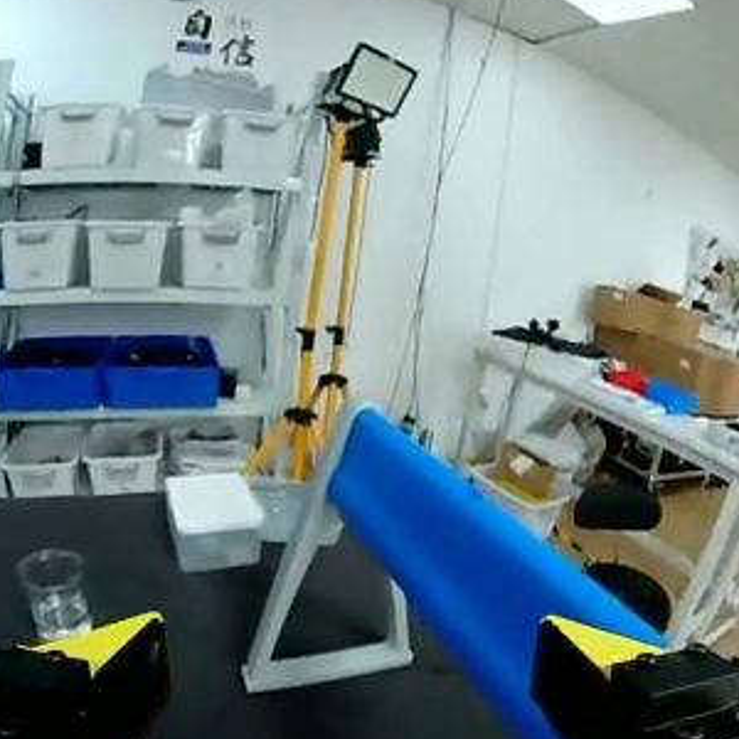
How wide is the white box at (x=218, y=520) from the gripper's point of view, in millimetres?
~114 mm
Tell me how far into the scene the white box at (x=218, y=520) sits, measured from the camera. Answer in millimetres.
~587 mm
